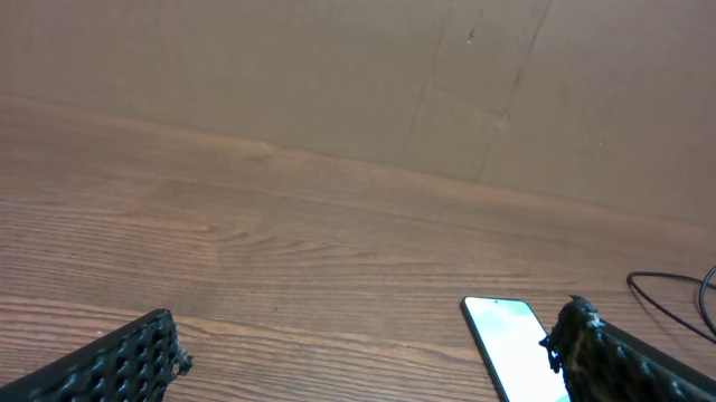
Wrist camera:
Is the gripper going to be short of the phone even after moving 300 mm in the direction it points? True or false?
False.
What is the lateral distance, with direction, from the gripper tips to the phone? No need to be exact.
140 mm to the right.
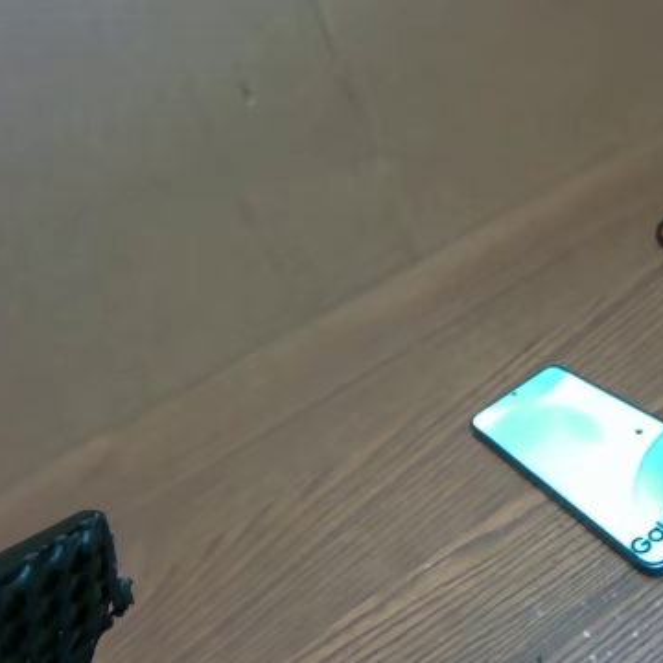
Is the gripper going to be short of the phone even after moving 300 mm in the direction it points? True or false?
False.
What is the lateral distance, with direction, from the gripper tips to the phone? No need to be exact.
120 mm to the right.
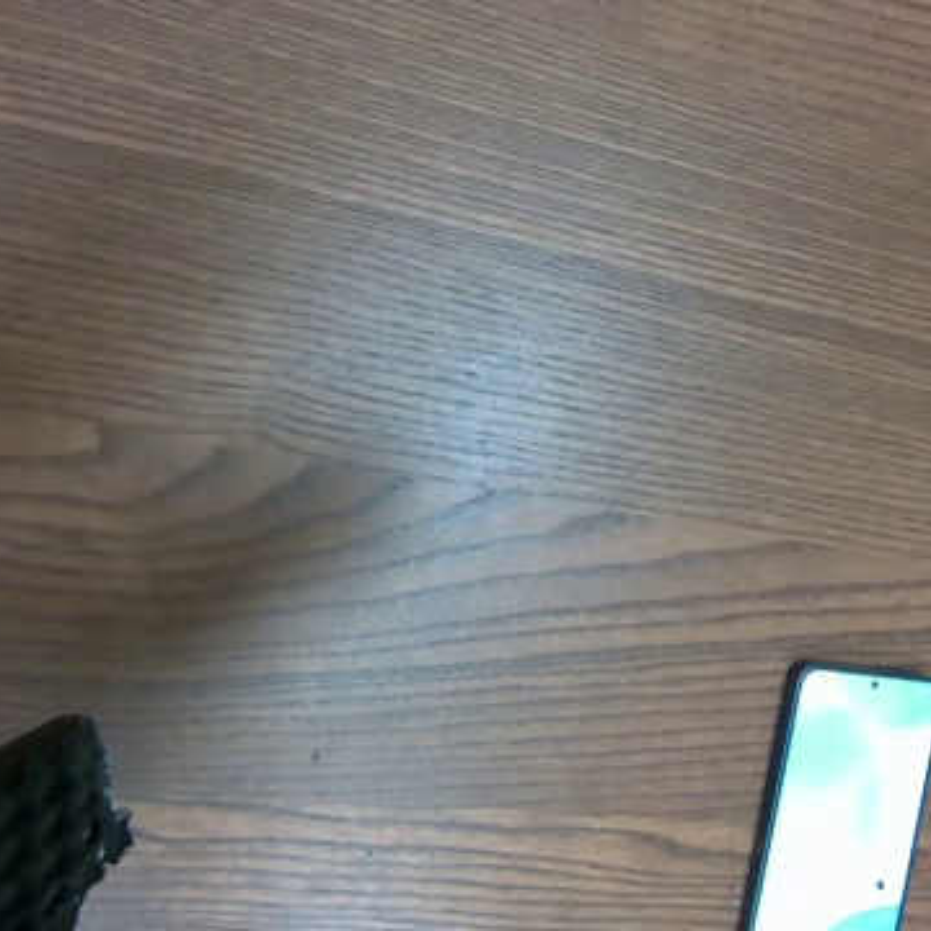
Is the gripper going to be short of the phone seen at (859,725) even after moving 300 mm in the direction it points? True or false?
False.
What is the lateral distance, with direction, from the gripper tips to the phone? No need to be exact.
144 mm to the right.
